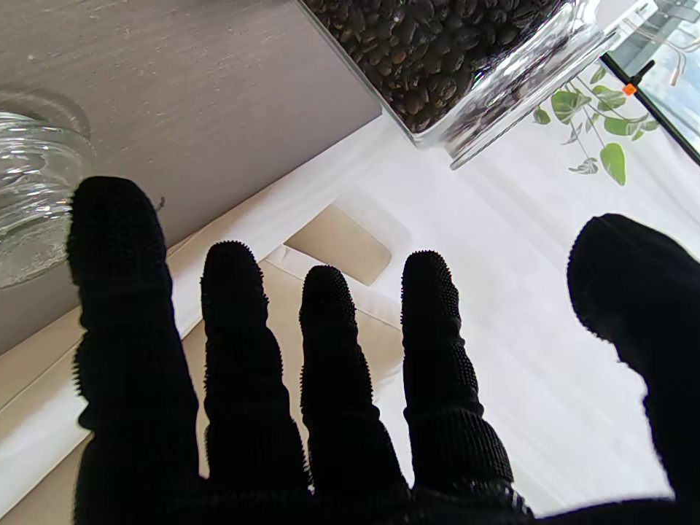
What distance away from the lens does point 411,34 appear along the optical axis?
6.91 inches

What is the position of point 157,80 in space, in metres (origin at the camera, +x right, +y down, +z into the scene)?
(-0.106, -0.100, 0.211)

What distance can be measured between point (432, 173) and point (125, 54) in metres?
0.509

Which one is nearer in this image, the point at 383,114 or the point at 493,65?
the point at 493,65

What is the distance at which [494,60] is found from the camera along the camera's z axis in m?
0.168

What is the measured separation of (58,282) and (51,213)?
0.213 metres

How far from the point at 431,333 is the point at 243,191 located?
0.403m

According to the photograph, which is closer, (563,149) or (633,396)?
(633,396)

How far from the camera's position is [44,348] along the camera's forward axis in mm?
382

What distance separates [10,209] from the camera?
0.153 metres

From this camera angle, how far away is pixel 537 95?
0.586 feet

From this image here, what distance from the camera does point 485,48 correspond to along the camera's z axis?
0.550 feet

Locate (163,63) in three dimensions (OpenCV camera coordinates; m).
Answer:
(-0.099, -0.105, 0.204)

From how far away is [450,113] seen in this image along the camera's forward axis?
0.186 m

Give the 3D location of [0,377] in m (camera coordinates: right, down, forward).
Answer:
(-0.338, 0.111, 0.364)

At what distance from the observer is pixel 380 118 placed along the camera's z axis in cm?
63.3

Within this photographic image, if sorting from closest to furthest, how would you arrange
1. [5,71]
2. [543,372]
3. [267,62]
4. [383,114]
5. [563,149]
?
[5,71], [267,62], [543,372], [383,114], [563,149]

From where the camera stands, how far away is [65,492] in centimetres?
37.4

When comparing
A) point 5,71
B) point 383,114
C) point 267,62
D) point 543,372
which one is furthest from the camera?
point 383,114

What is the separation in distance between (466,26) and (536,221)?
56.1 cm

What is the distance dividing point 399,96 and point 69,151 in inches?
6.25

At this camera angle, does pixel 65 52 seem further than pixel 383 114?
No

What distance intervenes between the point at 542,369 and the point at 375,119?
17.12 inches
